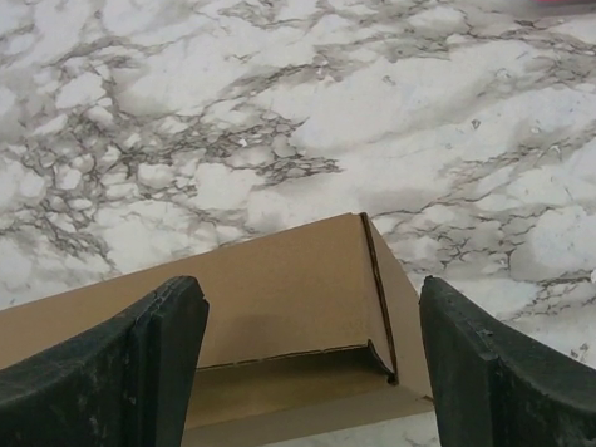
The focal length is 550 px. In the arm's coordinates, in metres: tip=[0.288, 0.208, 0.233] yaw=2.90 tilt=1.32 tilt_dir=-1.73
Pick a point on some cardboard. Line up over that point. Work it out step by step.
Cardboard: pixel (326, 286)
Going straight down, the gripper lands at: (335, 311)
Offset right in the image ~ -0.003 m
Offset up in the image ~ 0.009 m
Image right, in the arm's axes = (cos(yaw), sin(yaw)) = (cos(2.90), sin(2.90)) = (-0.971, 0.239)
Image up, in the arm's axes = (-sin(yaw), cos(yaw)) = (-0.239, -0.971)
Move = offset right * image right + offset up * image up = -0.003 * (-0.971, 0.239) + 0.009 * (-0.239, -0.971) = (0.001, -0.009) m
Goal = tip + move = (0.288, 0.208) + (0.001, -0.009) = (0.289, 0.199) m
Length of the move = sqrt(0.001**2 + (-0.009)**2) = 0.009 m
Lined up before moving (within 0.02 m)? 0.009 < 0.02, so yes
